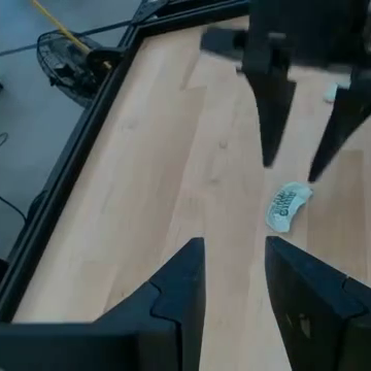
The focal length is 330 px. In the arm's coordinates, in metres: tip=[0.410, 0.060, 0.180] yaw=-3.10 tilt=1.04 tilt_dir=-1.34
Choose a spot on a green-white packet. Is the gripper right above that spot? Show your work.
Green-white packet: at (287, 206)
Where the gripper would land: (293, 358)
Error right in the image ≈ 0.017 m
Error up in the image ≈ 0.128 m
Image right, in the arm's axes = (cos(yaw), sin(yaw)) = (cos(-3.10), sin(-3.10)) = (-0.999, -0.042)
Image up, in the arm's axes = (-sin(yaw), cos(yaw)) = (0.042, -0.999)
Move = error right · image right + error up · image up = 0.017 · (-0.999, -0.042) + 0.128 · (0.042, -0.999) = (-0.012, -0.129) m
New position = tip + move = (0.410, 0.060) + (-0.012, -0.129) = (0.398, -0.069) m
Length of the move = √((-0.012)² + (-0.129)²) = 0.130 m
Lined up (within 0.02 m)? 0.130 ≥ 0.02, so no
